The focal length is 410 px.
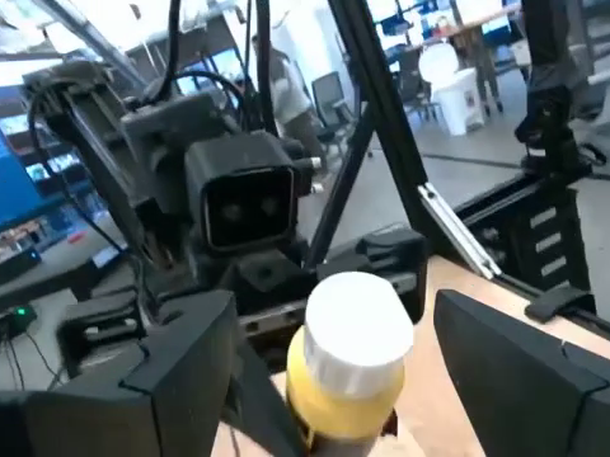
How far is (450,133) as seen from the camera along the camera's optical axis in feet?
13.696

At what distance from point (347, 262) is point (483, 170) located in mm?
3072

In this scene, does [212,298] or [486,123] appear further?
[486,123]

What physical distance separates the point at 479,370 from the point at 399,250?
0.458ft

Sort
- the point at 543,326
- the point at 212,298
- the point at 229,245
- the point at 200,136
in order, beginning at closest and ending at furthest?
1. the point at 212,298
2. the point at 229,245
3. the point at 200,136
4. the point at 543,326

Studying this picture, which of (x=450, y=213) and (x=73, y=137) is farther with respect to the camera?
(x=450, y=213)

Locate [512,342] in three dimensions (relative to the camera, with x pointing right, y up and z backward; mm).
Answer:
(38, -21, -75)

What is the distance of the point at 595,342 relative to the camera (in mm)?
355

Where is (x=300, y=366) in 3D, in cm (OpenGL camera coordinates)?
(-0.1, -3.7, -11.1)

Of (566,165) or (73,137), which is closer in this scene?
(73,137)

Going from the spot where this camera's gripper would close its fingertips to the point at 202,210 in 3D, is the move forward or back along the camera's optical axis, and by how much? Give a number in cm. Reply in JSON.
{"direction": "forward", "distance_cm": 8.0}

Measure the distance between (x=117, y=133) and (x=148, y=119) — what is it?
5.39 inches

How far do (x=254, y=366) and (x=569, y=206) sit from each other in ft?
2.086

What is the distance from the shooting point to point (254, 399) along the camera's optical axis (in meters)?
0.142

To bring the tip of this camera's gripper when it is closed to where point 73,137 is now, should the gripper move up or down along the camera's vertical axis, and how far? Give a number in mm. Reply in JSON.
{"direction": "up", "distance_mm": 117}

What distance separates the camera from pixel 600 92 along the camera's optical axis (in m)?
2.314

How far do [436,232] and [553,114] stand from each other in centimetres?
24.0

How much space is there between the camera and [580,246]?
64.1cm

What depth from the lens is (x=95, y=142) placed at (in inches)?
13.57

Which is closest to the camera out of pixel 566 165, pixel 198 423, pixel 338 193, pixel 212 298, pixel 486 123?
pixel 198 423

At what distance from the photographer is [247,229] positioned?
0.673ft

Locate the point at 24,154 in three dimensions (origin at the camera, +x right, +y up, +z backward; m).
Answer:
(-0.747, 0.198, -1.071)

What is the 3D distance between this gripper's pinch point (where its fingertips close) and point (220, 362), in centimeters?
3.4

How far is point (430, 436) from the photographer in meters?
0.334

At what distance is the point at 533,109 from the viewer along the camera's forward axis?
600 mm

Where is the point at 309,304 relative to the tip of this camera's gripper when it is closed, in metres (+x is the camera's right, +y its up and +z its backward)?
(-0.006, 0.001, 0.007)

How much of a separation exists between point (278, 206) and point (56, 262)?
3.464 ft
